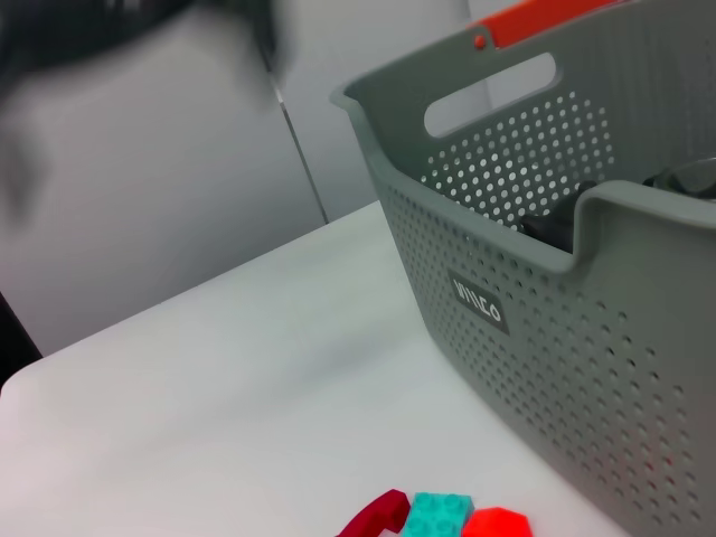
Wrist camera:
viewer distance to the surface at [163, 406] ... 0.545 m.
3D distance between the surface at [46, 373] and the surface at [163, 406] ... 0.191 m.
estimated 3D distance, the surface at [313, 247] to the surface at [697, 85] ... 0.384 m.
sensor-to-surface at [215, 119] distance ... 0.775 m.
